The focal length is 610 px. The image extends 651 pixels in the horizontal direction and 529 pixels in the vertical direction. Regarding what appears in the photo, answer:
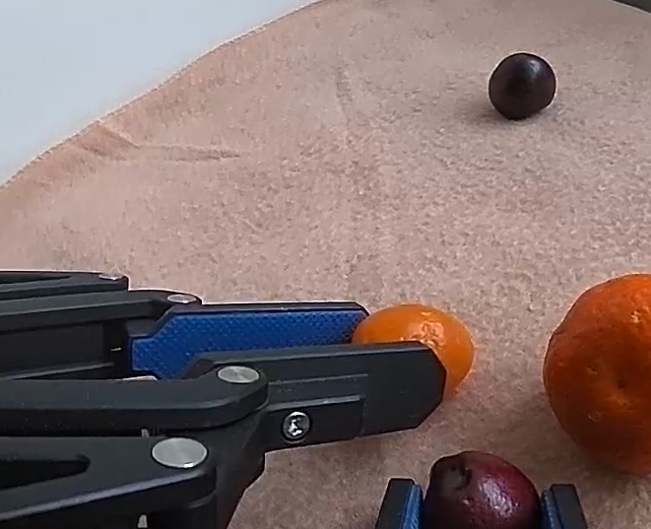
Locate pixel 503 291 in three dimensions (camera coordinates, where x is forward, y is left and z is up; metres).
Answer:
(0.157, -0.047, -0.007)

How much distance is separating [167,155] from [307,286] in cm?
11.4

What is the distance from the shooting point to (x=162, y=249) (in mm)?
208

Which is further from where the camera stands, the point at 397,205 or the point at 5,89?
the point at 5,89

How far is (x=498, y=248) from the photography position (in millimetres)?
167

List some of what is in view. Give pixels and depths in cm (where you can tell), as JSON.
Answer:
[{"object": "reddish plum", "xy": [481, 521], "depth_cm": 10.3}, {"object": "kumquat", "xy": [426, 342]}]

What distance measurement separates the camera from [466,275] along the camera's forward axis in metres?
0.163

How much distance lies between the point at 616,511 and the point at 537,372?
0.131 feet

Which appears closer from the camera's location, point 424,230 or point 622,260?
point 622,260

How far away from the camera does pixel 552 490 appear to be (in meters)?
0.105

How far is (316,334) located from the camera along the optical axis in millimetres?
142

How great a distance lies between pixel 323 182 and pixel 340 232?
1.13 inches

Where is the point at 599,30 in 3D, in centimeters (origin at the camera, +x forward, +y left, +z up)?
(24.4, -11.8, 11.2)

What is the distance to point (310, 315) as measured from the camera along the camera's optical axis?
0.463 feet

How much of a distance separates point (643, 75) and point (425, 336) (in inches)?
6.21

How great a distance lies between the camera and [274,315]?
138mm

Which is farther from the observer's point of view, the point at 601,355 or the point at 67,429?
the point at 601,355

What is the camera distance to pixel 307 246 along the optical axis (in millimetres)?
187
